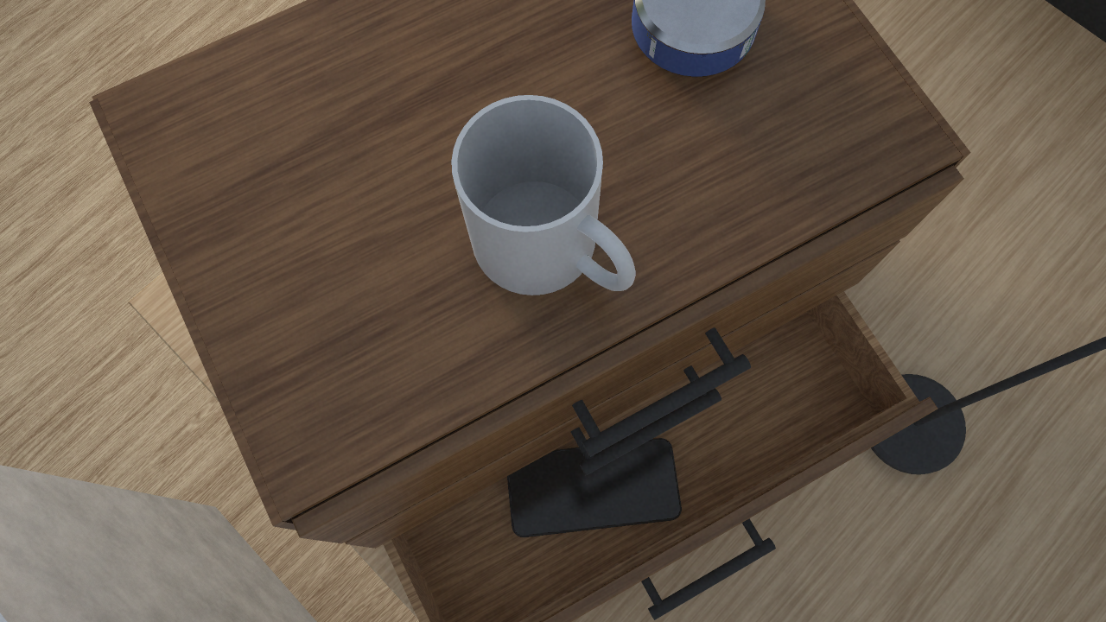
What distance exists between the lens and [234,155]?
559 millimetres

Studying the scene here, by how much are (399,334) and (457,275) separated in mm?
52

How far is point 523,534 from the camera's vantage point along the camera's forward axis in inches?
31.30

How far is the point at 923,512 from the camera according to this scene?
92.0cm

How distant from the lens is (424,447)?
20.05 inches

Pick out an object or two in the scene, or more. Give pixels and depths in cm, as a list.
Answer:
- phone (596,496): 80.4 cm

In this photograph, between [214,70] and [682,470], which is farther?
[682,470]

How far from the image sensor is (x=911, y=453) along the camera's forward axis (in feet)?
3.022

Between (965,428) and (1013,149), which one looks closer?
(965,428)

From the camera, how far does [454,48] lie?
58.1 centimetres

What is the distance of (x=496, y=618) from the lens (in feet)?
2.563

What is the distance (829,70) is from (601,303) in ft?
0.744

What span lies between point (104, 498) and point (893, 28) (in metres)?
1.283

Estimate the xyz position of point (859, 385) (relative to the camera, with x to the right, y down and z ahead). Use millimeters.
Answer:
(300, 73, 834)

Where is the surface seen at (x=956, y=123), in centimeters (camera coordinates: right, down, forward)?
(50.3, -23.4, 105.9)

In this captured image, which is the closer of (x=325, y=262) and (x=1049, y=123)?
(x=325, y=262)

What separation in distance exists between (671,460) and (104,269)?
1.539 m

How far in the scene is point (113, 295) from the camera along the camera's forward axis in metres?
1.849
